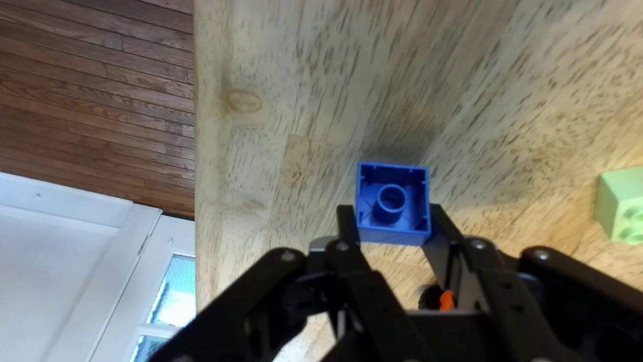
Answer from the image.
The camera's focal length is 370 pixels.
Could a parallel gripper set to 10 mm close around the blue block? no
